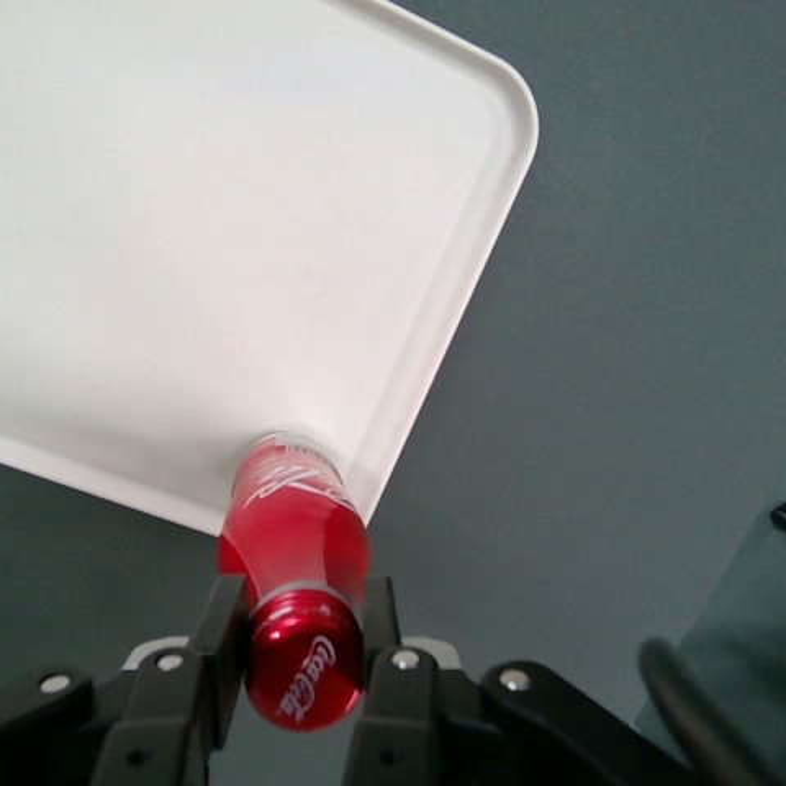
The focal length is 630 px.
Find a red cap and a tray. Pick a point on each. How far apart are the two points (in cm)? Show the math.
Red cap: pixel (307, 642), depth ≈ 13.5 cm
Tray: pixel (121, 238), depth ≈ 29.1 cm
Offset across the image ≈ 15.6 cm
Depth offset = 29.1 − 13.5 = 15.6 cm
Total distance = √(offset across the image² + depth offset²) = √(15.6² + 15.6²) = 22.1 cm
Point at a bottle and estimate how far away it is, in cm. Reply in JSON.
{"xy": [292, 531], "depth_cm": 18.3}
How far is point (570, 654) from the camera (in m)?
0.370
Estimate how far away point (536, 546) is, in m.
0.352
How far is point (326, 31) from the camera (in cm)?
28.2
